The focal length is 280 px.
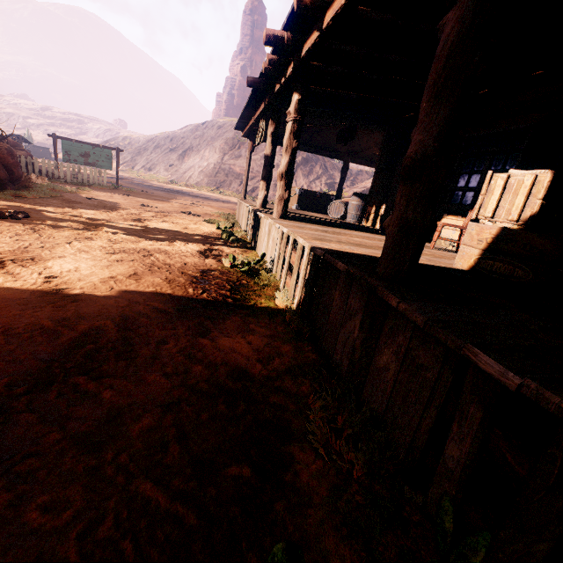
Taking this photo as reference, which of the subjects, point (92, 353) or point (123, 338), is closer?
point (92, 353)

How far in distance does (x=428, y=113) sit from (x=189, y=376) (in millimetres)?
2547

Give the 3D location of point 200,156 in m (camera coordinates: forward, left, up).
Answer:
(47.38, 13.69, 21.10)

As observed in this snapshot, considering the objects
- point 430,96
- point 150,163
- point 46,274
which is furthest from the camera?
point 150,163

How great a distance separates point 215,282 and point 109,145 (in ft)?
241

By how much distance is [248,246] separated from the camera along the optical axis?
7406 mm

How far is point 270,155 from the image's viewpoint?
7.68 m

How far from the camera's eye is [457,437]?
137cm

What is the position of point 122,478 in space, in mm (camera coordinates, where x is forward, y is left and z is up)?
(1397, 788, -980)

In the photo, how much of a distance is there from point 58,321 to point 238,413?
6.46 ft

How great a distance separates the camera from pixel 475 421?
1.30m

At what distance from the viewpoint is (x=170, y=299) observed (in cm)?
347

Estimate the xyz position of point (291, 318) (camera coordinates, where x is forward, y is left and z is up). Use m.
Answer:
(3.50, -0.13, -0.46)

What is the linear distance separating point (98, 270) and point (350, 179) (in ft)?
162

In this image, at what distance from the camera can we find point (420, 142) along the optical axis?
1898 millimetres

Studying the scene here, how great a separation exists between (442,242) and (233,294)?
5.04 metres

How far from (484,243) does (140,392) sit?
3.86 meters

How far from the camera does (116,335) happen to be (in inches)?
100

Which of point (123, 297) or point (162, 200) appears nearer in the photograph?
point (123, 297)

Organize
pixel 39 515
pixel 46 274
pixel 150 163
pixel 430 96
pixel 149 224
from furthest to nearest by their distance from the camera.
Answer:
1. pixel 150 163
2. pixel 149 224
3. pixel 46 274
4. pixel 430 96
5. pixel 39 515

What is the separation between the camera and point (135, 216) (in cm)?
884

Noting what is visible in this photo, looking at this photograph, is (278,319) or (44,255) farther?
(44,255)

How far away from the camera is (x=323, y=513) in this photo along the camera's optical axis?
1401 mm
